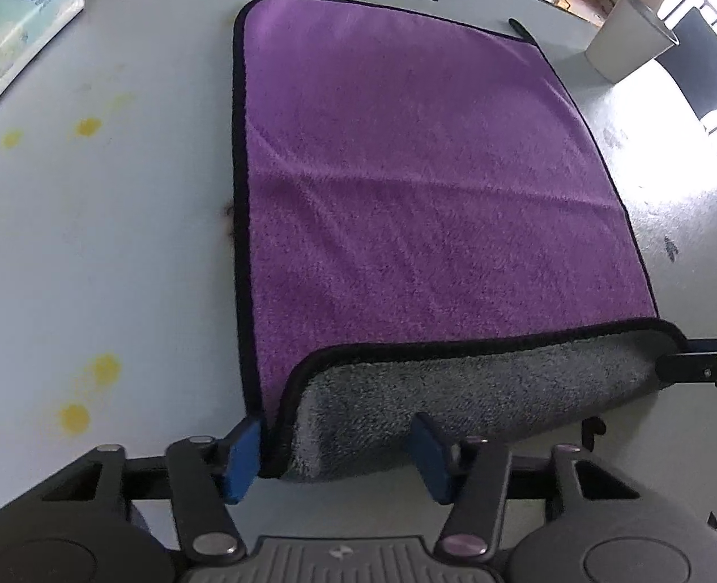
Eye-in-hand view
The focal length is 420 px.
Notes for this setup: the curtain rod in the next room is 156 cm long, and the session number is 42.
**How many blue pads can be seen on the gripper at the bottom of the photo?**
There are two blue pads.

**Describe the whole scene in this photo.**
A purple cloth with black edging lies on a pale table, with its near edge turned up to show a grey underside. A dark gripper with blue pads is at the bottom of the view, and another dark tool reaches in from the right. The table has some yellow stains, and a pale cup stands near the far right.

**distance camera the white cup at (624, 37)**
0.336 m

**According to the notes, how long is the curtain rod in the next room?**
The curtain rod is 156 cm long.

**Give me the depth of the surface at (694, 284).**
0.314 m

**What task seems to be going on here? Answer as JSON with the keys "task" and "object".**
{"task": "folding", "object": "cloth"}

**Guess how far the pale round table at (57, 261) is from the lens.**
0.163 m

